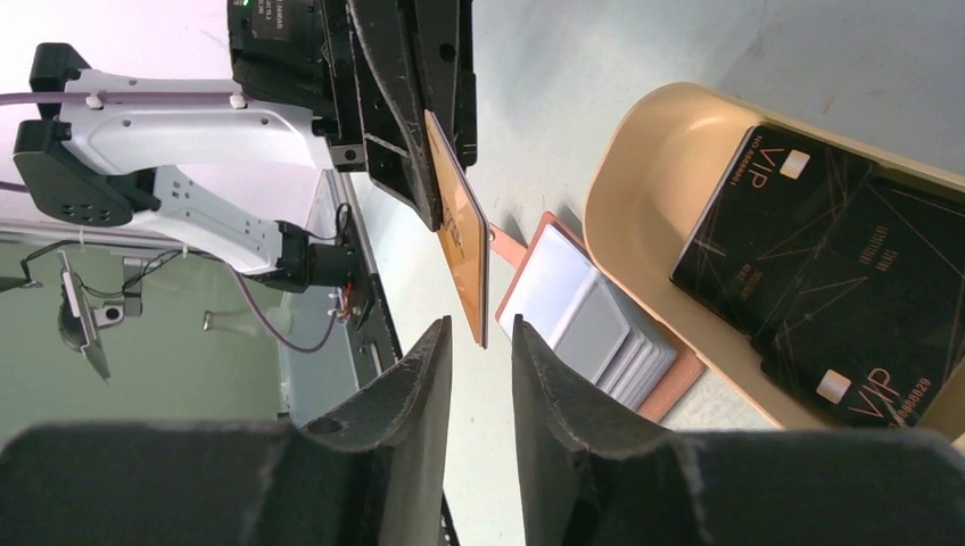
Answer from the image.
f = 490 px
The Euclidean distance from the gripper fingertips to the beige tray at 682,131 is 189 mm.
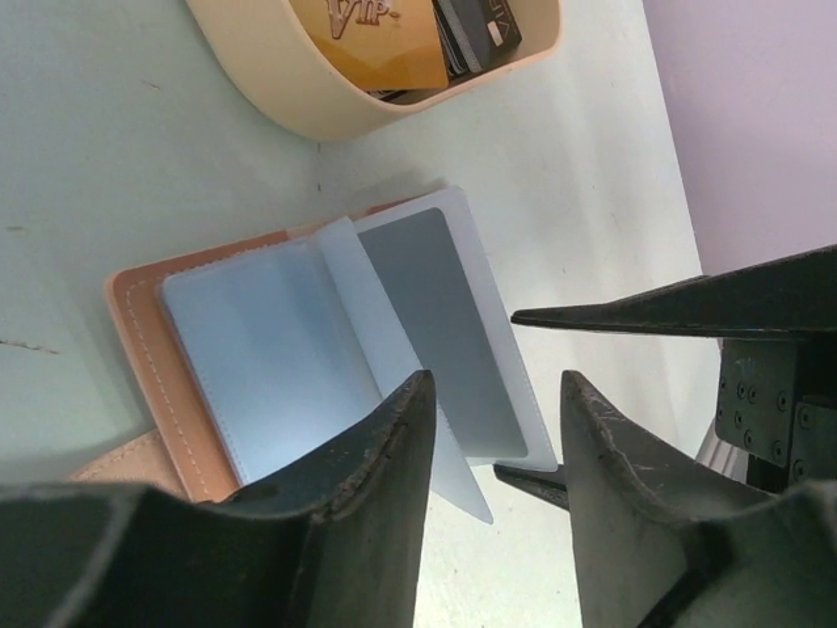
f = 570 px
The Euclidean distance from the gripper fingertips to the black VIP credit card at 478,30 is 191 mm.
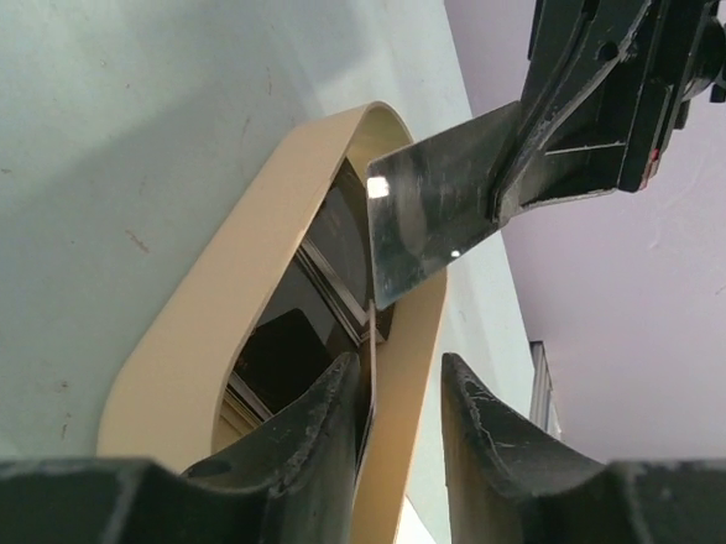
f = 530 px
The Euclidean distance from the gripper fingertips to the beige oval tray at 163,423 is 62 mm.
